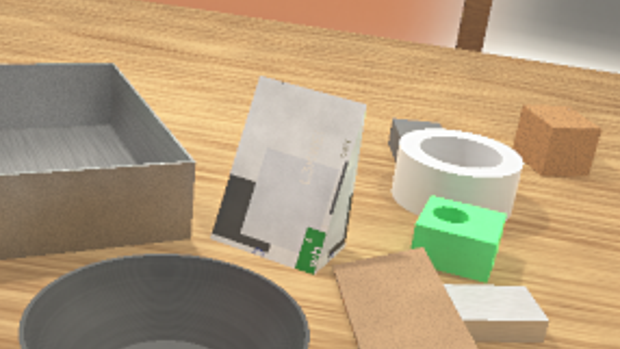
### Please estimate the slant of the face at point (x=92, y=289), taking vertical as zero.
About 34 degrees.

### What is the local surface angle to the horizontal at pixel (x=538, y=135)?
About 90 degrees.

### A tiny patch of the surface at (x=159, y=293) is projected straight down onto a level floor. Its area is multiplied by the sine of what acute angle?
About 38 degrees.

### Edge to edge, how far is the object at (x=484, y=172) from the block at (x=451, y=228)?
About 0.025 m.

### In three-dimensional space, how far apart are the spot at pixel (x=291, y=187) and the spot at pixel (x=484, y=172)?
About 0.184 m.

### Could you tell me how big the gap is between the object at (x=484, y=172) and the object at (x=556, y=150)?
About 0.079 m.

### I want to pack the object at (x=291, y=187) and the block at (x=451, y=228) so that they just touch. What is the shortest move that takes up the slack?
About 0.051 m.

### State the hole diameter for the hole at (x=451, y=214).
About 0.030 m.

